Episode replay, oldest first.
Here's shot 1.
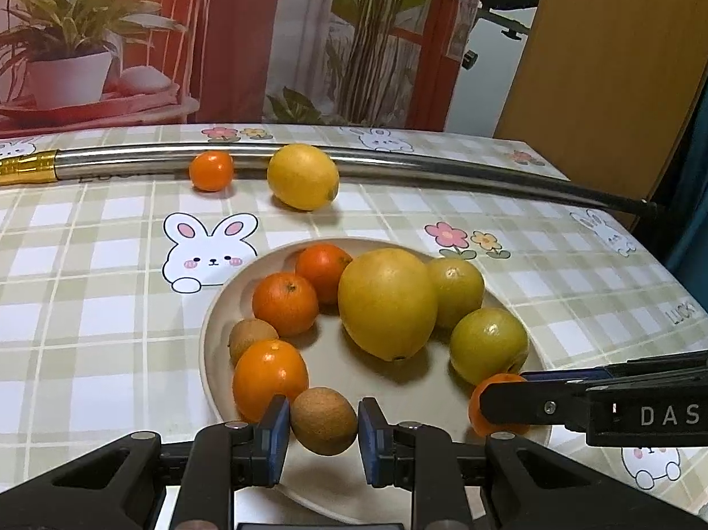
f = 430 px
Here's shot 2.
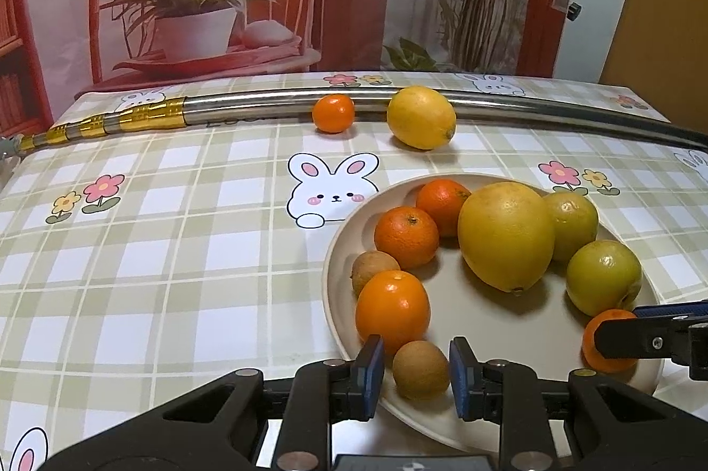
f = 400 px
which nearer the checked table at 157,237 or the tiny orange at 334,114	the checked table
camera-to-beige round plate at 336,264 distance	20 cm
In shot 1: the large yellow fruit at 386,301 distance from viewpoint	20 cm
